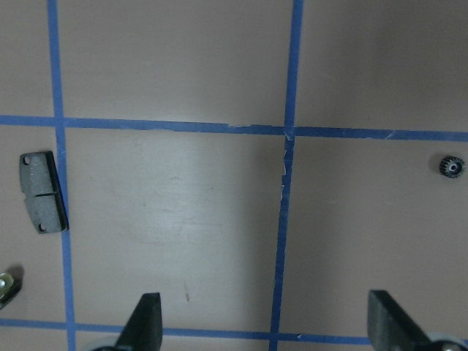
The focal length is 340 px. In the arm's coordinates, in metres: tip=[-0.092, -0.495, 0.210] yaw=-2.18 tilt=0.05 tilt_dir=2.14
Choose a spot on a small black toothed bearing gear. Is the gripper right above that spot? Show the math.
Small black toothed bearing gear: pixel (452, 166)
Spot straight below the gripper: (252, 199)
Gap right in the image ≈ 0.207 m
Gap up in the image ≈ 0.032 m
Image right, in the arm's axes = (cos(yaw), sin(yaw)) = (cos(-2.18), sin(-2.18)) = (-0.572, -0.820)
Image up, in the arm's axes = (-sin(yaw), cos(yaw)) = (0.820, -0.572)
Move = gap right × image right + gap up × image up = 0.207 × (-0.572, -0.820) + 0.032 × (0.820, -0.572) = (-0.092, -0.188) m
Target = tip + move = (-0.092, -0.495) + (-0.092, -0.188) = (-0.184, -0.683) m
Length of the move = √((-0.092)² + (-0.188)²) = 0.209 m
Lined up (within 0.02 m)? 0.209 ≥ 0.02, so no
